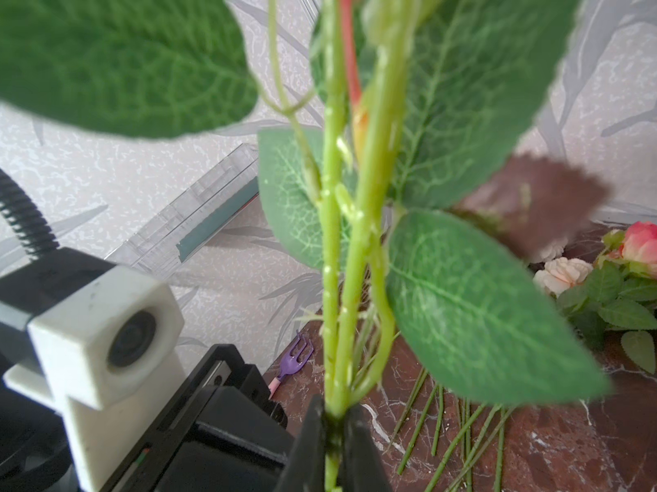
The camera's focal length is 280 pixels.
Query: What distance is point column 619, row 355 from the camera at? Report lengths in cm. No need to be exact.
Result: About 34 cm from the camera.
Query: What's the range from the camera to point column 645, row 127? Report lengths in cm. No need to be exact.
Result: Around 38 cm.
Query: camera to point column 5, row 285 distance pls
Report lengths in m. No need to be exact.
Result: Somewhere near 0.08 m.
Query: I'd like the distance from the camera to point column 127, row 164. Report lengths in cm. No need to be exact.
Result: Estimated at 53 cm.
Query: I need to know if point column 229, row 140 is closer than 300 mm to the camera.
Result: no
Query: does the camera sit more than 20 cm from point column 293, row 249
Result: no
